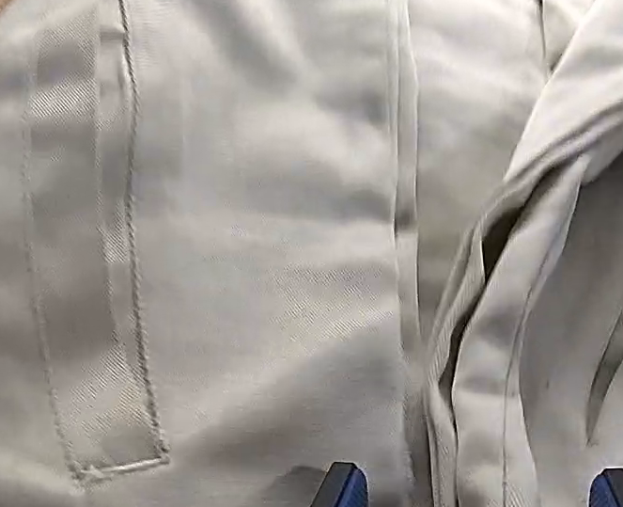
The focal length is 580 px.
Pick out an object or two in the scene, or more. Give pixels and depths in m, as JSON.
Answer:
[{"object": "grey jacket", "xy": [210, 265], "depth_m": 0.139}, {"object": "welt pocket", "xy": [95, 229], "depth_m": 0.133}]

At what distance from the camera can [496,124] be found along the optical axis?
0.207m

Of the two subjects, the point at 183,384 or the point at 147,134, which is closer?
the point at 183,384

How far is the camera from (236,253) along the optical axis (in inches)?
5.62

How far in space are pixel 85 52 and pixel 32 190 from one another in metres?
0.047

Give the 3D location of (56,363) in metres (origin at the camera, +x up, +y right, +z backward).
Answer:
(-0.022, -0.059, -0.119)

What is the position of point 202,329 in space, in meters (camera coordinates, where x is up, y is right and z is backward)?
(-0.017, -0.025, -0.130)

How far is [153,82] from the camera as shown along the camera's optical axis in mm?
160

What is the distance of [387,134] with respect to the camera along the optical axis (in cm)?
18.4

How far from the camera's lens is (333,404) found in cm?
12.9

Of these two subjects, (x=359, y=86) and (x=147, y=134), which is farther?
(x=359, y=86)

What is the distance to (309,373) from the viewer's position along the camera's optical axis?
132 mm

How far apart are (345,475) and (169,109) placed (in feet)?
0.359

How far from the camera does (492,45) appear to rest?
233 mm

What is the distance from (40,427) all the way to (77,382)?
0.013m

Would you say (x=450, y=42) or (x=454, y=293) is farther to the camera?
(x=450, y=42)

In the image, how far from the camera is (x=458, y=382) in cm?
13.1

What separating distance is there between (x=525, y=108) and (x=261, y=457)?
17.3 centimetres
